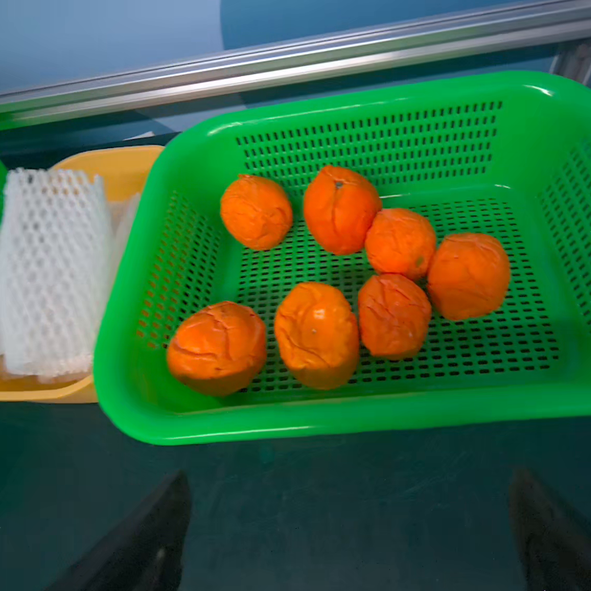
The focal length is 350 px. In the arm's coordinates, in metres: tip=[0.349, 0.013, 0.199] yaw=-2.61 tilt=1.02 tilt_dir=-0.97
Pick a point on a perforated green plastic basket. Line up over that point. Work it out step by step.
Perforated green plastic basket: at (506, 153)
Where the gripper would land: (373, 517)
Gap right in the picture ≈ 0.137 m
Gap up in the picture ≈ 0.273 m
Picture right, in the arm's axes = (cos(yaw), sin(yaw)) = (cos(-2.61), sin(-2.61)) = (-0.862, -0.507)
Picture up, in the arm's axes = (-sin(yaw), cos(yaw)) = (0.507, -0.862)
Move = gap right × picture right + gap up × picture up = 0.137 × (-0.862, -0.507) + 0.273 × (0.507, -0.862) = (0.020, -0.305) m
Target = tip + move = (0.349, 0.013) + (0.020, -0.305) = (0.369, -0.292) m
Length of the move = √(0.020² + (-0.305)²) = 0.306 m
Lined up already (within 0.02 m)? 0.306 ≥ 0.02, so no
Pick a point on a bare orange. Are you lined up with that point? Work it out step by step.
Bare orange: at (472, 270)
Where the gripper would land: (373, 517)
Gap right in the picture ≈ 0.081 m
Gap up in the picture ≈ 0.144 m
Picture right, in the arm's axes = (cos(yaw), sin(yaw)) = (cos(-2.61), sin(-2.61)) = (-0.862, -0.507)
Picture up, in the arm's axes = (-sin(yaw), cos(yaw)) = (0.507, -0.862)
Move = gap right × picture right + gap up × picture up = 0.081 × (-0.862, -0.507) + 0.144 × (0.507, -0.862) = (0.003, -0.165) m
Target = tip + move = (0.349, 0.013) + (0.003, -0.165) = (0.352, -0.152) m
Length of the move = √(0.003² + (-0.165)²) = 0.165 m
Lined up (within 0.02 m)? 0.165 ≥ 0.02, so no
